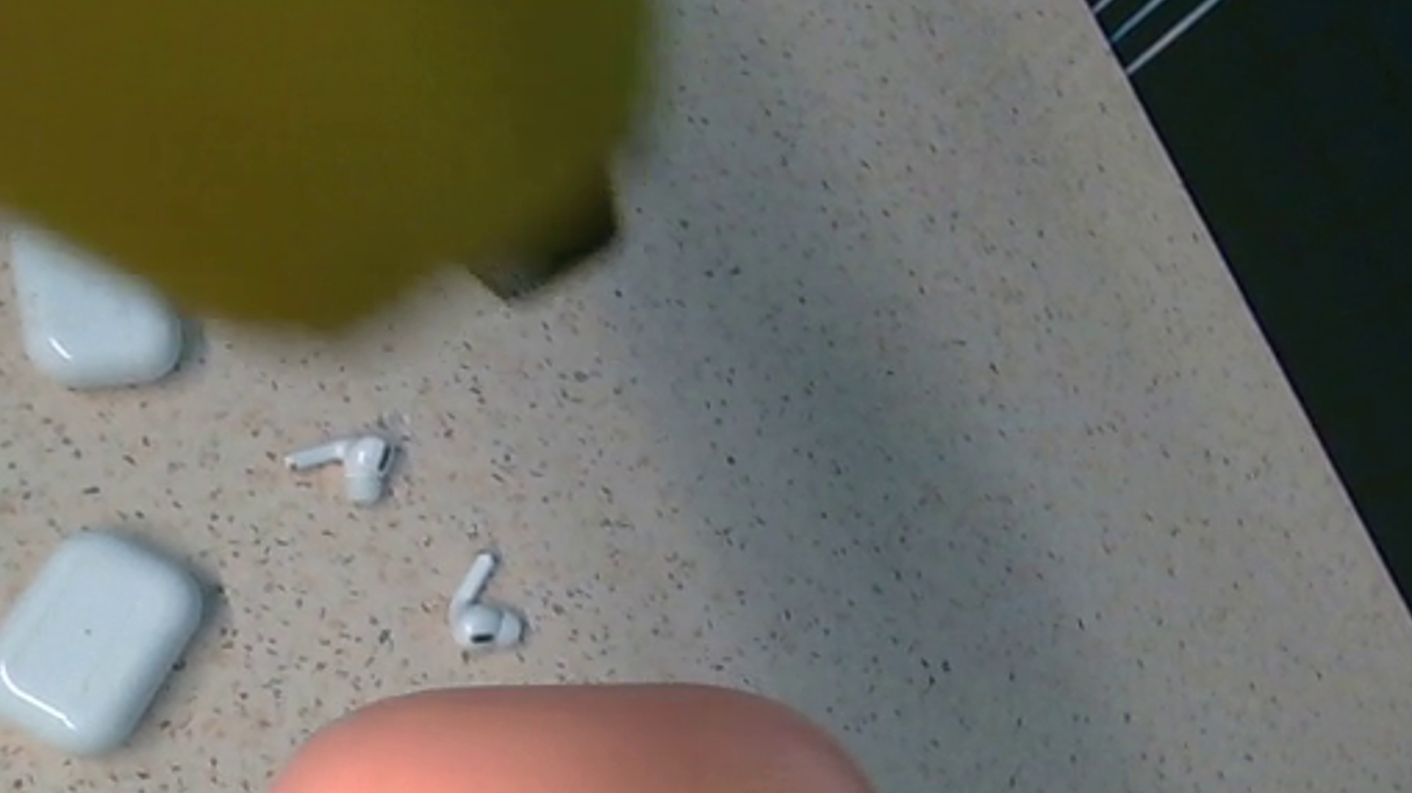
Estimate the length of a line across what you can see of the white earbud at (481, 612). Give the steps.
True size ~ 2.4 cm
Opposite edges: (466, 578), (496, 647)
Size in the image = sqrt((496 - 466)**2 + (647 - 578)**2) = 75 px
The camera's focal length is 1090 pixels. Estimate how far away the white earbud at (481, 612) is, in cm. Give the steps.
Distance from the camera = focal length * true size / size in the image = 1090 * 2.4 / 75 = 34.9 cm
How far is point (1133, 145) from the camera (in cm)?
52.0
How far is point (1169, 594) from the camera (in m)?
0.45
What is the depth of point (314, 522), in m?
0.34
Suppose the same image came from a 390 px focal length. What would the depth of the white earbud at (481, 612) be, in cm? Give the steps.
Distance from the camera = focal length * true size / size in the image = 390 * 2.4 / 75 = 12.5 cm
